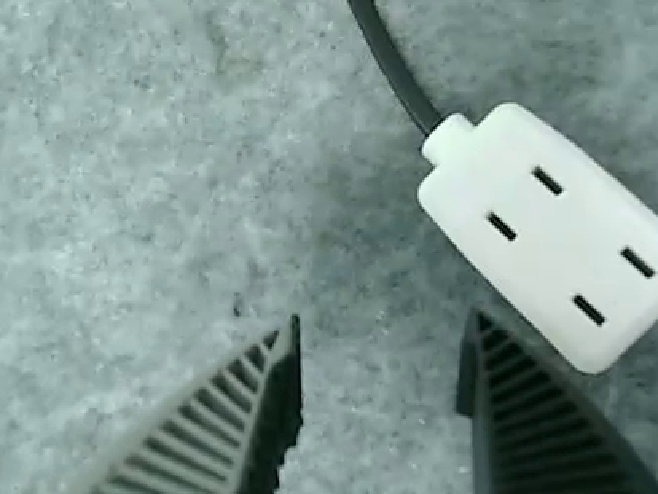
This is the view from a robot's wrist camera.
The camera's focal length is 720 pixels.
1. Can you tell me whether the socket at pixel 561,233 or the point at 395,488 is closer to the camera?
the socket at pixel 561,233
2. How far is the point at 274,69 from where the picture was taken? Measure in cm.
16.8 centimeters
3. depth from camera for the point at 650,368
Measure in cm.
14.2 centimeters
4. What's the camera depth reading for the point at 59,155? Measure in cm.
18.4 centimeters
